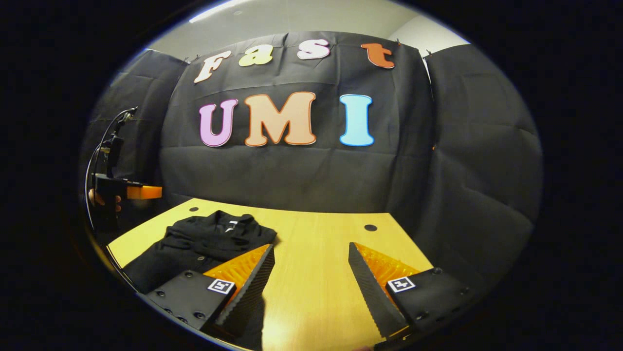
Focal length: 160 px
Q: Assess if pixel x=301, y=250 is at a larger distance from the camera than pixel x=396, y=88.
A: No.
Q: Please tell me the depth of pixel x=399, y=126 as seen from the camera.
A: Roughly 636 mm from the viewpoint.
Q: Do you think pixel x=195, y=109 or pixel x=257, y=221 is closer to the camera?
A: Pixel x=257, y=221 is closest.
